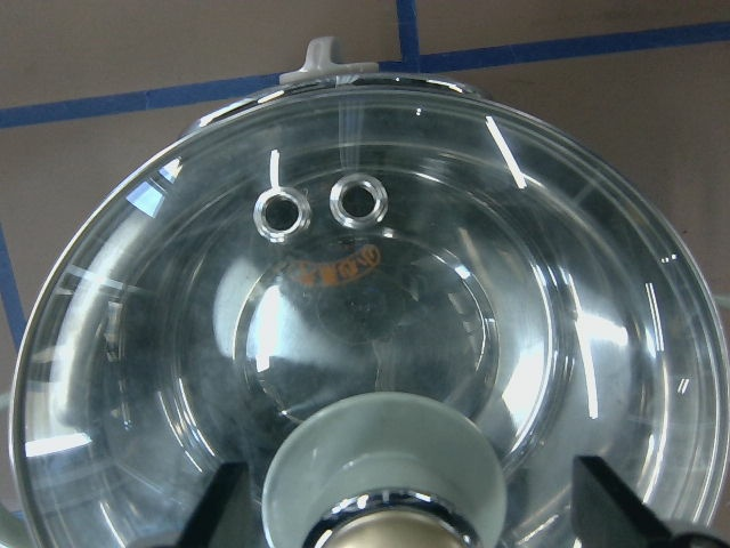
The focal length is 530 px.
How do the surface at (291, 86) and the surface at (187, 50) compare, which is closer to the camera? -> surface at (291, 86)
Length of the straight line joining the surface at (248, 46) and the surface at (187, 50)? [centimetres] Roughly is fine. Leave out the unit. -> 3
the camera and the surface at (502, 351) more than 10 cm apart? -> Yes.
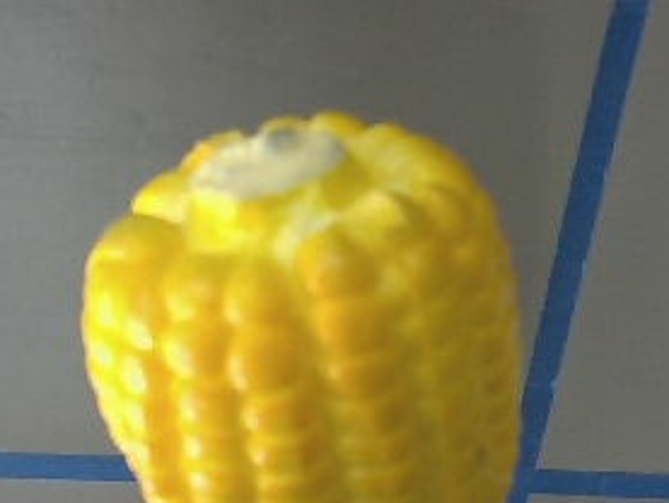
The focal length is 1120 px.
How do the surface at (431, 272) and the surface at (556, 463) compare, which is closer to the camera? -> surface at (431, 272)
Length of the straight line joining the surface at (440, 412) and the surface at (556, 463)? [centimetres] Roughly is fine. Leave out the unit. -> 25
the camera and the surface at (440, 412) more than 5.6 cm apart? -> Yes.
